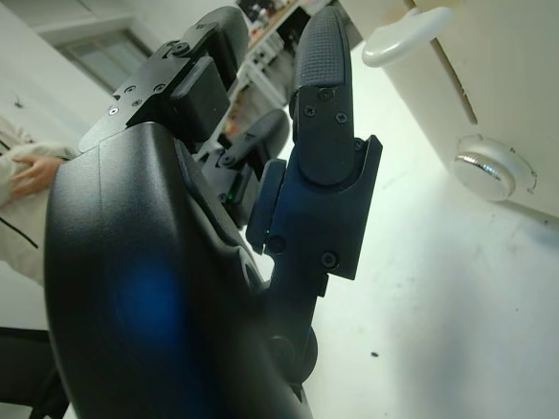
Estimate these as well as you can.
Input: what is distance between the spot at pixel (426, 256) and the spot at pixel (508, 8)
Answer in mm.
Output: 168 mm
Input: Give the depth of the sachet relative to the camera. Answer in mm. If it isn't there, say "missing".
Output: missing
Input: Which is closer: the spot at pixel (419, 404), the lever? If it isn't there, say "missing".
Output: the lever
